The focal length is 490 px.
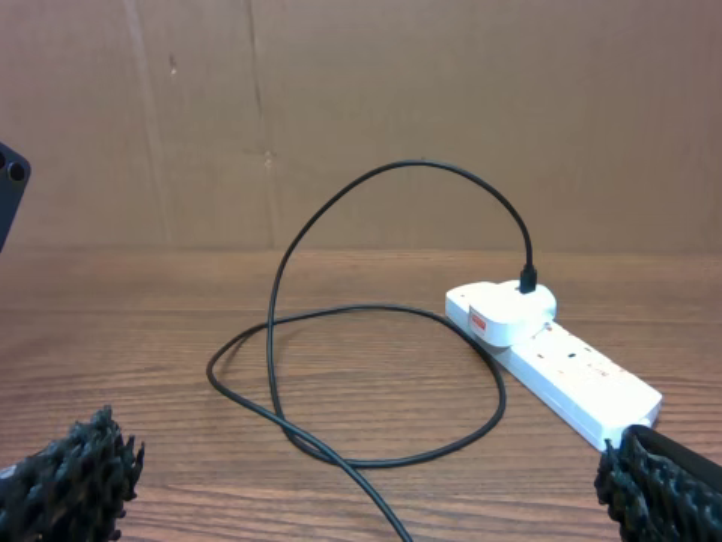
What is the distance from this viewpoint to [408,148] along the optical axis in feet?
1.904

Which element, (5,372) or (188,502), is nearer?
(188,502)

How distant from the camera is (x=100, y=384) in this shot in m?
0.409

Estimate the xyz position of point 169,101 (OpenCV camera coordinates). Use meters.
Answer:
(-0.228, -0.201, 0.587)

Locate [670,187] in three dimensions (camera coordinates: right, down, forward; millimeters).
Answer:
(369, -100, 564)

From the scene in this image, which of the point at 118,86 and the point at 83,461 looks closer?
the point at 83,461

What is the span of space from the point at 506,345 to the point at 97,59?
55.5cm

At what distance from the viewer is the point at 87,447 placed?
8.2 cm

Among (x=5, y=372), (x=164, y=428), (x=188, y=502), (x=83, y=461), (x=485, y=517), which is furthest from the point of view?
(x=5, y=372)

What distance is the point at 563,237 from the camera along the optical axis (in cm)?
60.4

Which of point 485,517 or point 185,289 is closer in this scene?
point 485,517

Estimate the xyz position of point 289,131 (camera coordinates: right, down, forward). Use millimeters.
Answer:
(-85, -167, 587)

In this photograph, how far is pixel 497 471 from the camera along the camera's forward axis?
0.309 m

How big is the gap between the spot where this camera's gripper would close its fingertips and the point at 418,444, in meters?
0.256

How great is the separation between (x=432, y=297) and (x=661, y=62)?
0.355m

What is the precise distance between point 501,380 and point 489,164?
0.291 meters

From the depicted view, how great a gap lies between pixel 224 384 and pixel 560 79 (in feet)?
1.533

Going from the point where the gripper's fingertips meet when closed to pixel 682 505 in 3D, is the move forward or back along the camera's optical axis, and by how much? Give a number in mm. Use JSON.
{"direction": "back", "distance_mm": 21}

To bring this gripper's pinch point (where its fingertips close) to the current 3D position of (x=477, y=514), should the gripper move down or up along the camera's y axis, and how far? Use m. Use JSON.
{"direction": "down", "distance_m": 0.108}

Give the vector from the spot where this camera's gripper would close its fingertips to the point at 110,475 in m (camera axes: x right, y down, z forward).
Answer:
(-0.048, 0.001, -0.008)

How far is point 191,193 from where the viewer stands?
63.3 cm

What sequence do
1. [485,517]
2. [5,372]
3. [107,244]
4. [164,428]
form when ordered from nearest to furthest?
1. [485,517]
2. [164,428]
3. [5,372]
4. [107,244]

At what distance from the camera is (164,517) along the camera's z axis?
0.293 meters

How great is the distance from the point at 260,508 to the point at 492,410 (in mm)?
175

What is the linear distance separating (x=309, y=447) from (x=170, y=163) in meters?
0.435

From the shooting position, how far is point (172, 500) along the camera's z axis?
0.304 metres

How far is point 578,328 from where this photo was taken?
17.65 inches
